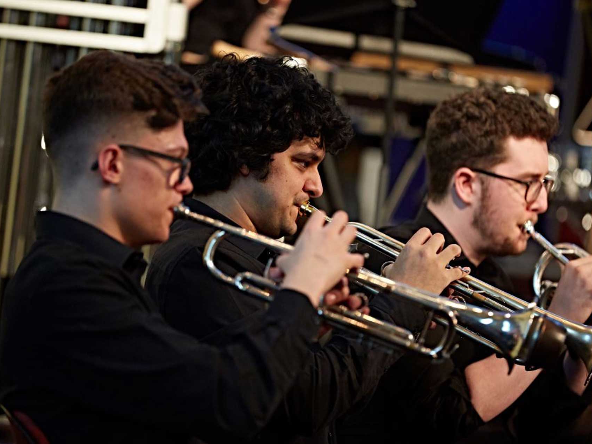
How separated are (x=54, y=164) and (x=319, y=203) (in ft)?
23.9

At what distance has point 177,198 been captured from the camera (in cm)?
424

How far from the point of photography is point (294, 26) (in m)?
12.3

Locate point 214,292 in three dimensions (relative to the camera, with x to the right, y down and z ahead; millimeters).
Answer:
(-217, 188, 4715)

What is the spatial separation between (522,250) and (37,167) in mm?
2471

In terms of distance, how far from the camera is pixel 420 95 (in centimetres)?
1138

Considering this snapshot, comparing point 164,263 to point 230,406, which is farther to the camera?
point 164,263

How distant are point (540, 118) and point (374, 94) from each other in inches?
156

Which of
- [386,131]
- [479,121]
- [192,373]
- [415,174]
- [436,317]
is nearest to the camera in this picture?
[192,373]

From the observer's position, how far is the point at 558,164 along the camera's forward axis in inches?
570

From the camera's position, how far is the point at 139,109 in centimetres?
420

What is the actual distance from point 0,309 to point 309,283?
5.14m

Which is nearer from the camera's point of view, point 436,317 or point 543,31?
point 436,317

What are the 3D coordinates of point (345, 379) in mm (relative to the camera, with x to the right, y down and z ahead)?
(129, 411, 4613)

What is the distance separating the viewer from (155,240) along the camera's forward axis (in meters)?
4.22

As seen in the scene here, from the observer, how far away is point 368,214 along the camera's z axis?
53.4 ft

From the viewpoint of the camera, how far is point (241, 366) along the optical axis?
3.77 meters

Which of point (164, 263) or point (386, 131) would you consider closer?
point (164, 263)

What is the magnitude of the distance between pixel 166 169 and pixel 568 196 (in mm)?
10365

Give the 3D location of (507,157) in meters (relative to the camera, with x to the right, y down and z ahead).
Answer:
(0.88, -0.27, 7.35)

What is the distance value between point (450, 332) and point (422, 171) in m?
14.0

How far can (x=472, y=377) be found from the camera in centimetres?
644

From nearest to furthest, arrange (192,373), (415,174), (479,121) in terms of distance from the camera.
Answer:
(192,373) < (479,121) < (415,174)
